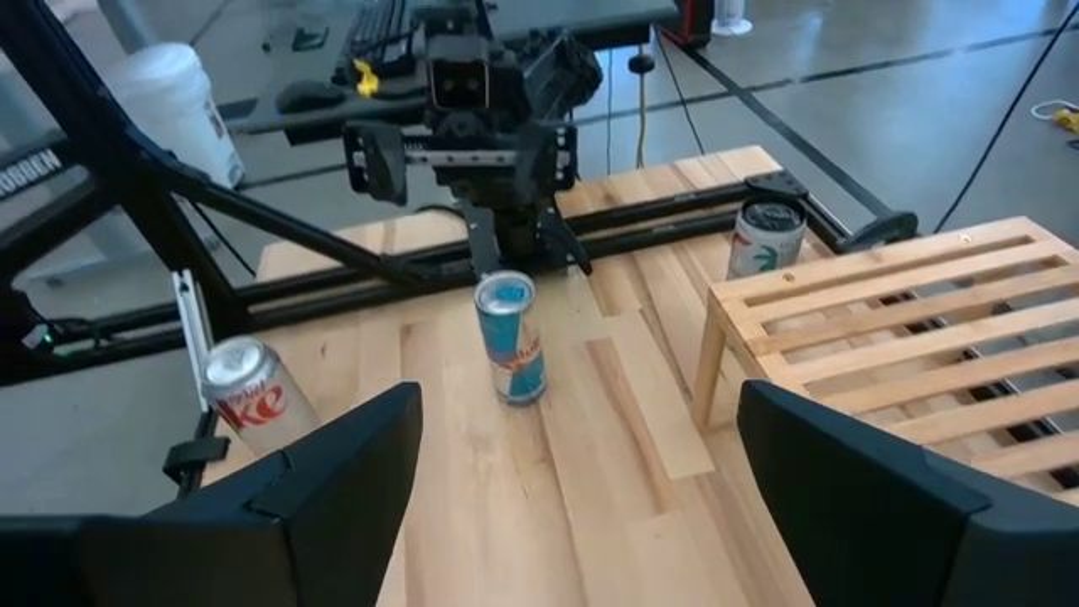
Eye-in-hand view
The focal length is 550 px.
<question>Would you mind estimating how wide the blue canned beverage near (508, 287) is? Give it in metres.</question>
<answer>0.047</answer>
